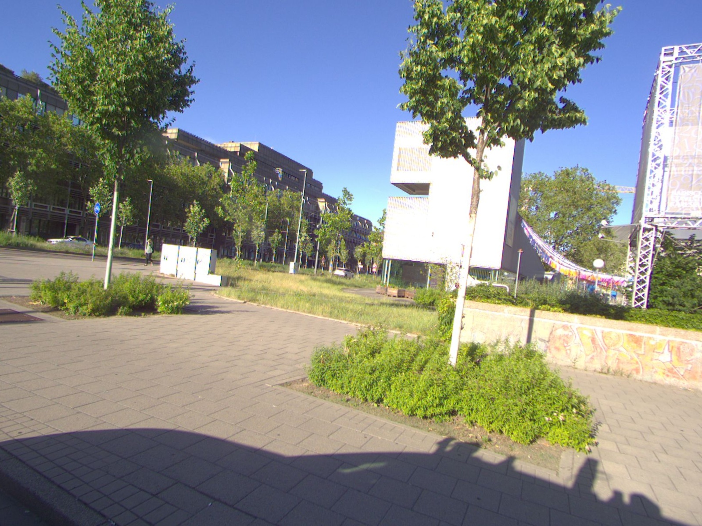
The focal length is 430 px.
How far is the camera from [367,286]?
3665 centimetres

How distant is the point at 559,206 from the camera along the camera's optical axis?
65.7 meters

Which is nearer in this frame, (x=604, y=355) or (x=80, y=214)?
(x=604, y=355)

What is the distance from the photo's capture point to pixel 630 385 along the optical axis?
7008 millimetres

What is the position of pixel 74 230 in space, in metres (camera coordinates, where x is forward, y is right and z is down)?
(66.90, -43.19, -4.91)

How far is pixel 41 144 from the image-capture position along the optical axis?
2095 inches

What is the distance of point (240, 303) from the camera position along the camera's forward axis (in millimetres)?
11602

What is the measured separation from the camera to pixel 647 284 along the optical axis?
572 inches

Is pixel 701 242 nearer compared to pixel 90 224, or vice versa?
pixel 701 242

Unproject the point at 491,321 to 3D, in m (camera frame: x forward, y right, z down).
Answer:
(8.72, 2.81, 1.14)

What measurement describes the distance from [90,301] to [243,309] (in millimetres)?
3749

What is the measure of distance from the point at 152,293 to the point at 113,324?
172 centimetres

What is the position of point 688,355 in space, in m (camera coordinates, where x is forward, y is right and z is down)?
(7.19, 5.53, 1.46)

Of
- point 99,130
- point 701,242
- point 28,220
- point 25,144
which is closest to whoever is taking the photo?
point 99,130

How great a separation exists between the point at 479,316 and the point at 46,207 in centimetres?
7222

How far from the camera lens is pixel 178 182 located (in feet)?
239

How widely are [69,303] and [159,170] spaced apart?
3158 mm

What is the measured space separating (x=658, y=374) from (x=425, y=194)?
107ft

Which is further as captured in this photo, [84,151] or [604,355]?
[84,151]

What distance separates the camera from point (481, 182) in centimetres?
535

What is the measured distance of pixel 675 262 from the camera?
1421 cm

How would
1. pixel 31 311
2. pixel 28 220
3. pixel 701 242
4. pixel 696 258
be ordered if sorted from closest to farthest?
1. pixel 31 311
2. pixel 696 258
3. pixel 701 242
4. pixel 28 220

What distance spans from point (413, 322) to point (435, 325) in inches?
29.2
